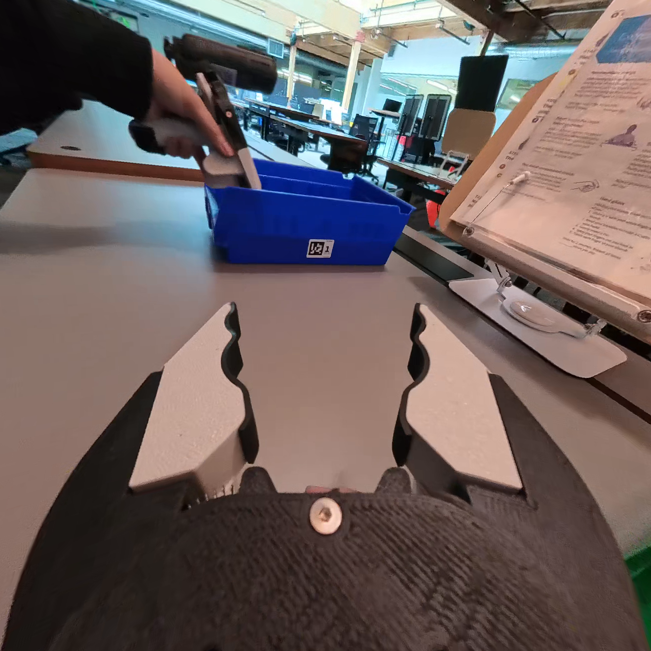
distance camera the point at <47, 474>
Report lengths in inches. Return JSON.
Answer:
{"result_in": 6}
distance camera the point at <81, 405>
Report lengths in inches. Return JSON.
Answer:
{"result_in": 7}
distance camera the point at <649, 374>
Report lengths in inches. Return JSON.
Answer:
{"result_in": 15}
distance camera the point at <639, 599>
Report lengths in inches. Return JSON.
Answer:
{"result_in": 6}
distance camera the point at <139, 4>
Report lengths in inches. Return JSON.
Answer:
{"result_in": 182}
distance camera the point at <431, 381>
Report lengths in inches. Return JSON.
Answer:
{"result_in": 3}
